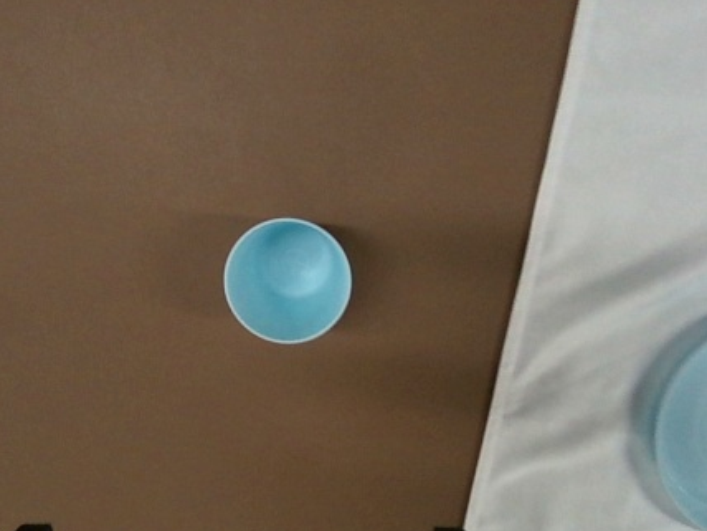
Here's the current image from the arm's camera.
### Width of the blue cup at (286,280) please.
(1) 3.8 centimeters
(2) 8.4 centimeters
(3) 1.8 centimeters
(2)

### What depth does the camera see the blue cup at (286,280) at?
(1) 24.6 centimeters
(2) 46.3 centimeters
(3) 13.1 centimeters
(2)

